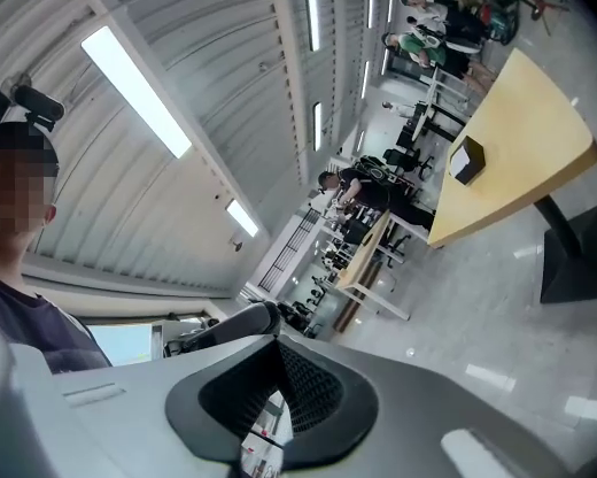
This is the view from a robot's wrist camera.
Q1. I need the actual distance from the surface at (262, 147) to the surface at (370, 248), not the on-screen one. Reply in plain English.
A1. 7.5 ft or so.

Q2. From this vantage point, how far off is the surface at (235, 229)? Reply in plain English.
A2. 10.5 ft, roughly.

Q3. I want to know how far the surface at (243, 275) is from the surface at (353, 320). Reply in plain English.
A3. That's roughly 9.3 ft.

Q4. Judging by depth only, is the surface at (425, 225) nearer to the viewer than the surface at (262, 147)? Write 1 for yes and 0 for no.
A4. 1

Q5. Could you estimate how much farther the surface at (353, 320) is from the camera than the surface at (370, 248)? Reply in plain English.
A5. That's about 4.8 ft.

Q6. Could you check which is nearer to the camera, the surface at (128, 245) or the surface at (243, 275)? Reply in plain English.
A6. The surface at (128, 245), by the look of it.

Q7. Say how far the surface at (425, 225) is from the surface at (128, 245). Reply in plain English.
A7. About 11.0 ft.

